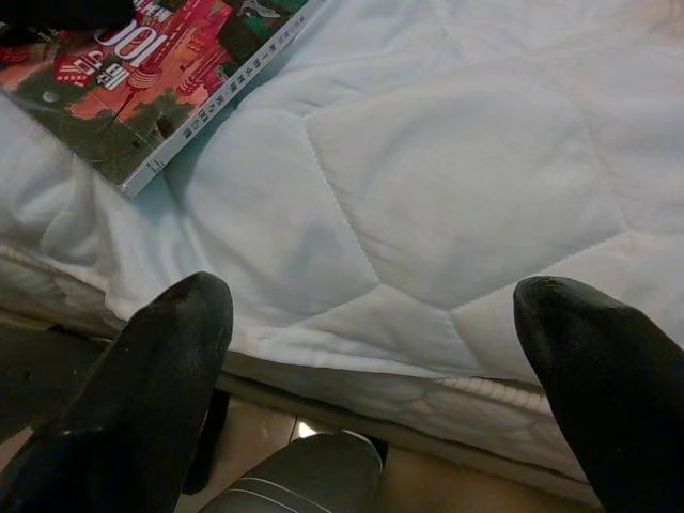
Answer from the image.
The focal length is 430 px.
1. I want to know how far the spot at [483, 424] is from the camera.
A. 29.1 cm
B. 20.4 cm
A
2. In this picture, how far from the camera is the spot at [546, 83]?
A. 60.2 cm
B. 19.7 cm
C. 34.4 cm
B
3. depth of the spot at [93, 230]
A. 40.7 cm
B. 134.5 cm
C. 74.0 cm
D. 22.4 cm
D
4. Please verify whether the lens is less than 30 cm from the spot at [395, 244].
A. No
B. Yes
B
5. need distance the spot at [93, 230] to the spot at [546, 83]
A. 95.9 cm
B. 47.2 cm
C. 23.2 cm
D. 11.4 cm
C
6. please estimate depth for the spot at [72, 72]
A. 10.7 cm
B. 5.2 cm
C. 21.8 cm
C
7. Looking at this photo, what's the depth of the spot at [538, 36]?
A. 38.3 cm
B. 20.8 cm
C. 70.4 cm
B
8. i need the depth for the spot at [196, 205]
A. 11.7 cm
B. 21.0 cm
B
